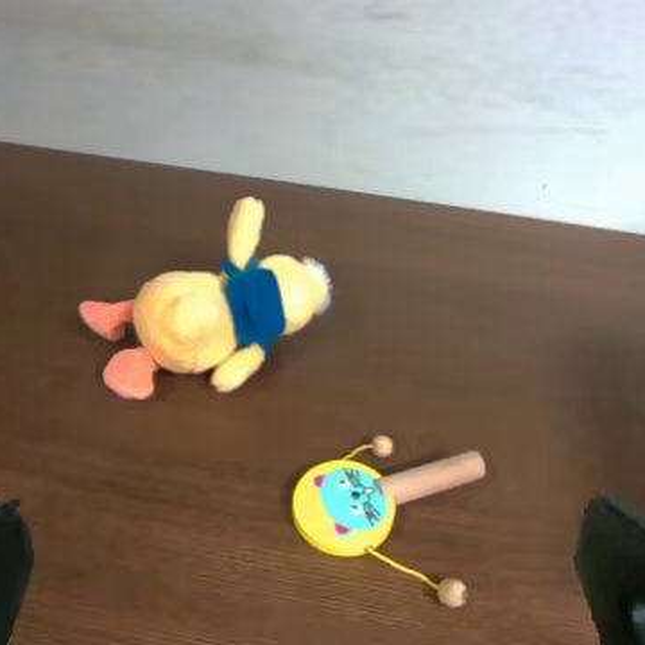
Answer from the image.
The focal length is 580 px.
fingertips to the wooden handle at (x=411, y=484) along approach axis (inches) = 6.2
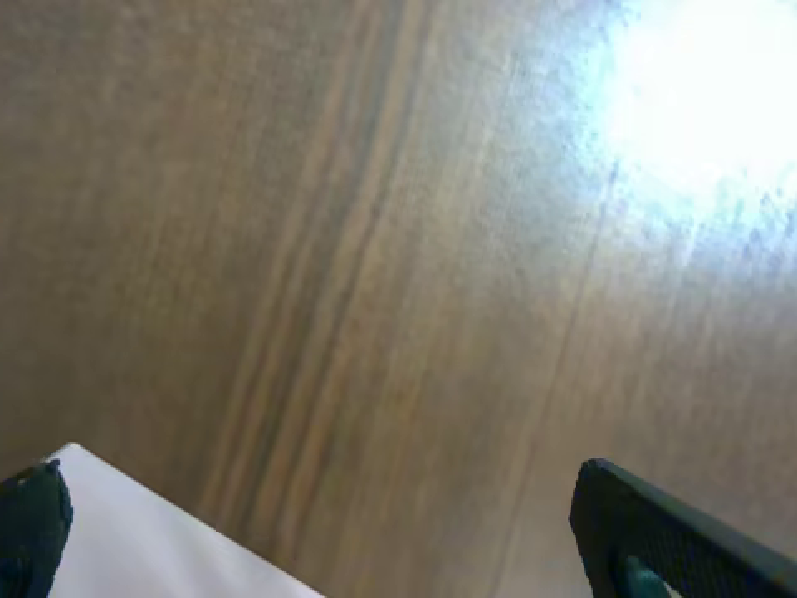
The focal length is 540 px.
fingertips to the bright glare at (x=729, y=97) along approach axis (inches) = 4.6
